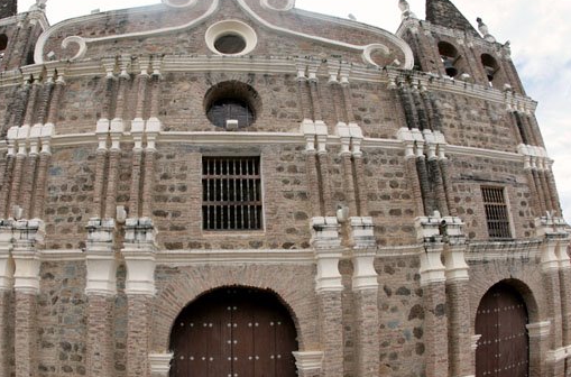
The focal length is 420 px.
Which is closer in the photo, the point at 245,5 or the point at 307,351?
the point at 307,351

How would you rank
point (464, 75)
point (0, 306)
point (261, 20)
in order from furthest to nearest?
1. point (464, 75)
2. point (261, 20)
3. point (0, 306)

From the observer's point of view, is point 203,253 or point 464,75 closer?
point 203,253

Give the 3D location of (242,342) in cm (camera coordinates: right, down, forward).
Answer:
(-81, 292, 759)

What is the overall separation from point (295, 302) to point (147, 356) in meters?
2.82

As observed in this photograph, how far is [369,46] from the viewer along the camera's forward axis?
33.3 ft

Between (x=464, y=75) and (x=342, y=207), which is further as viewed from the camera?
(x=464, y=75)

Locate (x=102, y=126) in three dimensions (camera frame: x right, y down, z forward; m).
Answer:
(-3.61, -1.23, 7.87)

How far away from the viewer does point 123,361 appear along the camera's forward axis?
270 inches

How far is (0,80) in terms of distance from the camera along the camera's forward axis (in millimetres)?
8640

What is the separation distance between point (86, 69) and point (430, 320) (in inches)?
340

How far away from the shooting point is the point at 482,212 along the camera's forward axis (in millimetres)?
10104

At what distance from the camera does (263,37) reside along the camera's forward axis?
9.46 metres

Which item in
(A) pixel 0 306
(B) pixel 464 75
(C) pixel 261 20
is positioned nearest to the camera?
(A) pixel 0 306

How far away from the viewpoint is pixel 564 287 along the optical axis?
10.9 m

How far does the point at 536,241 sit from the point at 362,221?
4994 mm

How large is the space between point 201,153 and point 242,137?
34.6 inches

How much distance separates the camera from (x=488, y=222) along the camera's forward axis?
10.4 meters

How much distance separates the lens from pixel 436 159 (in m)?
9.48

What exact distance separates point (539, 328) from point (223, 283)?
7.81 metres

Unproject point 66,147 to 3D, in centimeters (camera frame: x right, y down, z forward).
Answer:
(-446, -85, 801)

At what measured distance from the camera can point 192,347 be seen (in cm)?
741

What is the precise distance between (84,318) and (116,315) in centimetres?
63
